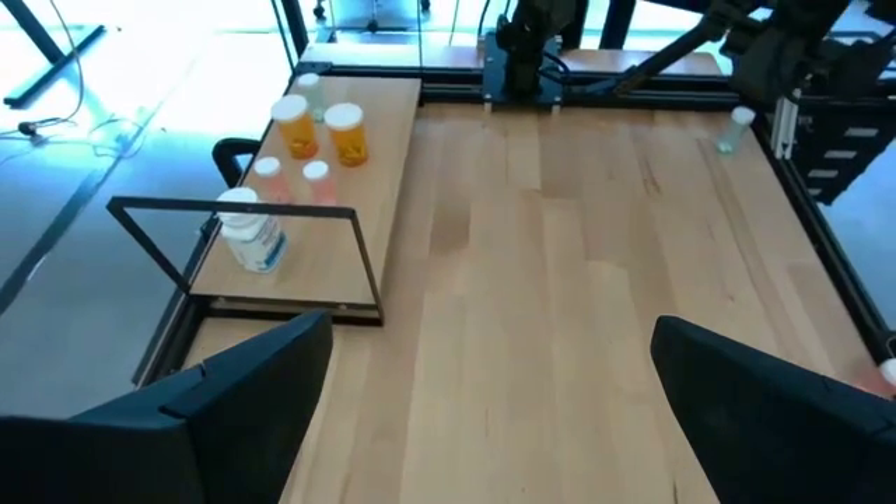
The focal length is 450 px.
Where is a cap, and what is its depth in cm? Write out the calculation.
Pixel: (343, 116)
Edge pixels: (325, 116), (361, 116)
Size in the image = 361 - 325 = 36 px
Real size ≈ 4.3 cm
Depth = focal length × real size / size in the image = 450 × 4.3 / 36 = 53.8 cm
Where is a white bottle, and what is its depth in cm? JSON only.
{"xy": [254, 235], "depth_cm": 43.7}
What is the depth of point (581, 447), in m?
0.41
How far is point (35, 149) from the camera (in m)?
1.92
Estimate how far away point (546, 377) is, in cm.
45.5
